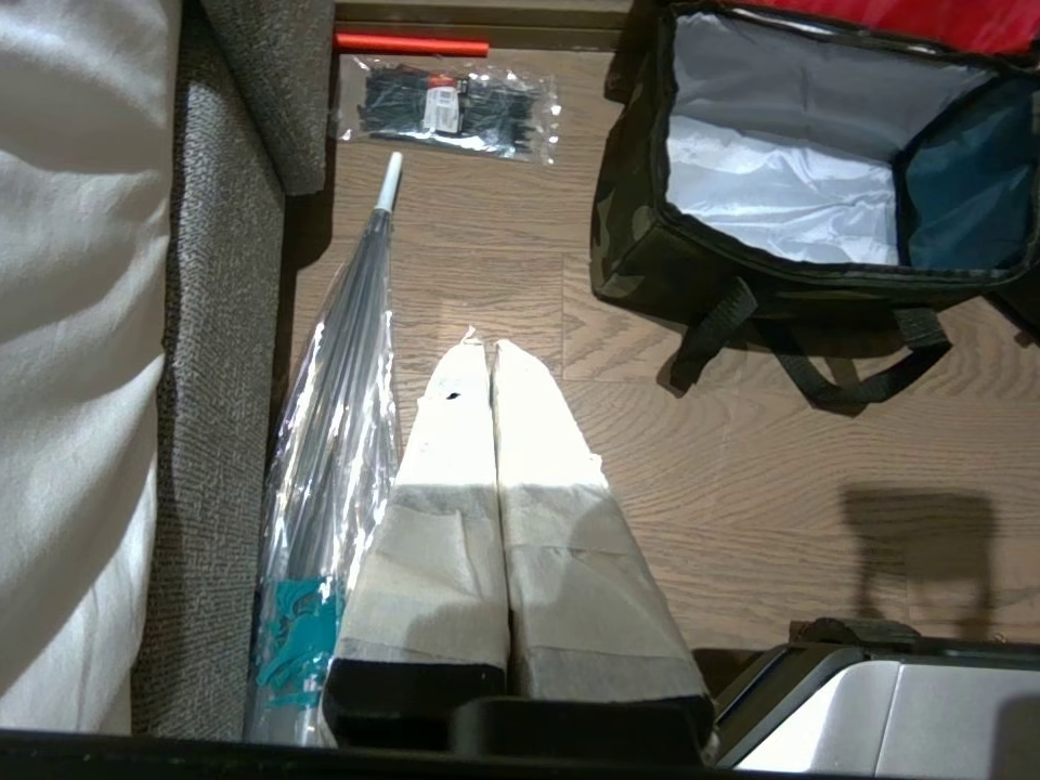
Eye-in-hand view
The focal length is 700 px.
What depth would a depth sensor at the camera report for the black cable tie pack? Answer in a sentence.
I'd estimate 745 mm.

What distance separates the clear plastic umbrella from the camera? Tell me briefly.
Roughly 621 mm from the viewpoint.

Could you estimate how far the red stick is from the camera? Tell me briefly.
Looks like 753 mm.

